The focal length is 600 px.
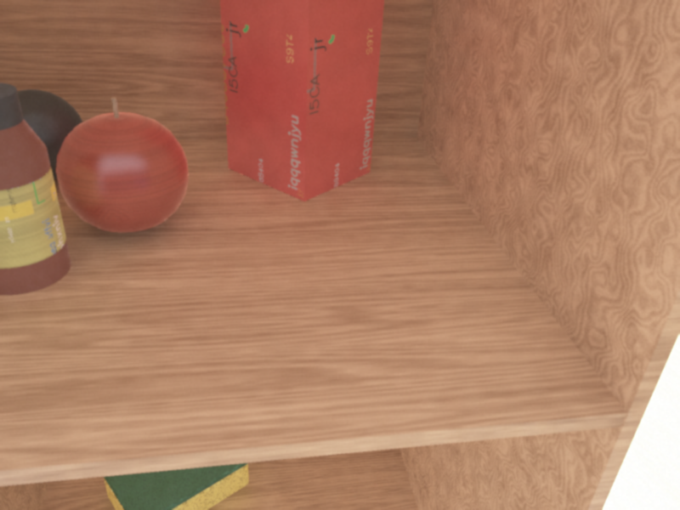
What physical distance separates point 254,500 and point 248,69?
1.223ft

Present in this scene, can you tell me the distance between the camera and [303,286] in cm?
29.9

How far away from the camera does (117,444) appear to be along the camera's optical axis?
0.208 metres

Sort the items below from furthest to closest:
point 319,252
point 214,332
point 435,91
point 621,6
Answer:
point 435,91 > point 319,252 > point 214,332 > point 621,6

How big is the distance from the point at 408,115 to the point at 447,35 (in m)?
0.081

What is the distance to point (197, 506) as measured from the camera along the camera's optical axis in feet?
1.667

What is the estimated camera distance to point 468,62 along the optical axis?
37.8 cm

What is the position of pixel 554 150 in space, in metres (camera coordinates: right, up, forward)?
(0.101, 0.049, 0.280)

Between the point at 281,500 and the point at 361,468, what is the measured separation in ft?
0.269

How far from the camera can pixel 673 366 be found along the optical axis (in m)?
1.921

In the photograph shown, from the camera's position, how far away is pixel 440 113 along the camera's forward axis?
1.421 ft

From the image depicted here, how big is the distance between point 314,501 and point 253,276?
1.026ft

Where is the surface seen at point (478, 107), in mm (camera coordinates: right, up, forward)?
(85, 91, 366)

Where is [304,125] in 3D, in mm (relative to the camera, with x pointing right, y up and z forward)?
(-21, 77, 354)

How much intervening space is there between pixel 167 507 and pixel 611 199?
417mm

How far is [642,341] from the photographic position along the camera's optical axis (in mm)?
223

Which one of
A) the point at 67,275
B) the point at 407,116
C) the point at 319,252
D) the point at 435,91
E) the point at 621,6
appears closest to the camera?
the point at 621,6

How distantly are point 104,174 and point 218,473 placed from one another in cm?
31.7

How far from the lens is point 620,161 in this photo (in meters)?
0.232

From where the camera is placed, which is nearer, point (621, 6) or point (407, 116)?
point (621, 6)

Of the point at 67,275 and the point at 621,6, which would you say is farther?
the point at 67,275

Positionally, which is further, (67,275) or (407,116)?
(407,116)

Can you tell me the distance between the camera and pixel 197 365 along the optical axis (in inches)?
9.65
